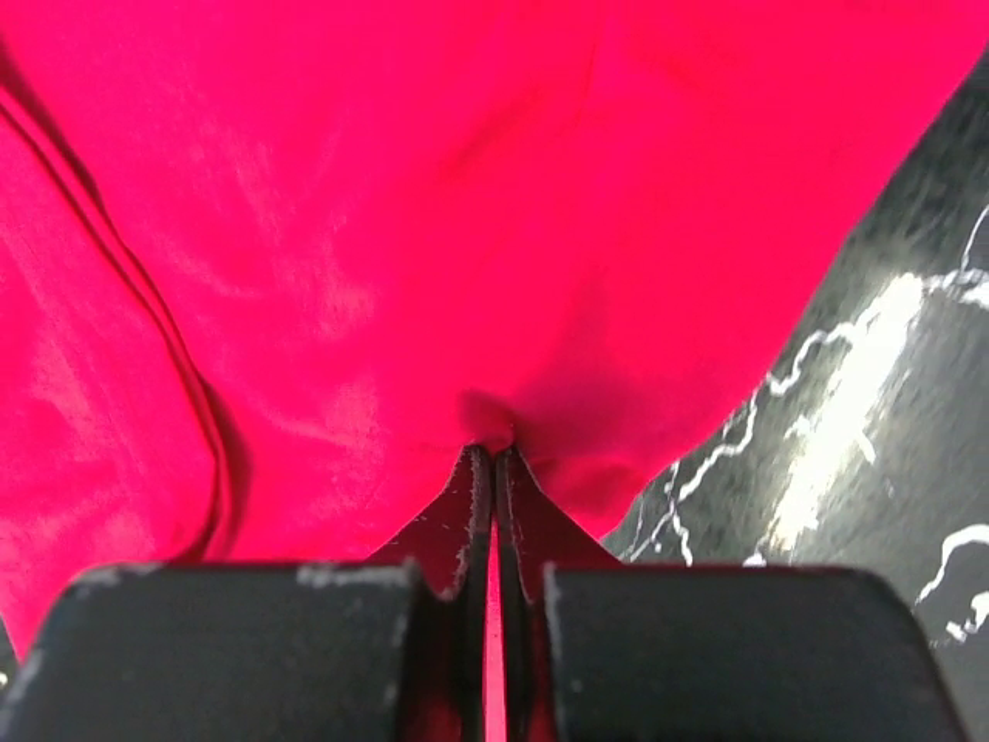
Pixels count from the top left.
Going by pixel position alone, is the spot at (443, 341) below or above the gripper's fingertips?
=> above
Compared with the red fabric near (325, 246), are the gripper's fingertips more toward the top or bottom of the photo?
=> bottom
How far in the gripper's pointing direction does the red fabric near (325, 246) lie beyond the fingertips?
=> 2.2 cm
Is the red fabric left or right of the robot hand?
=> left
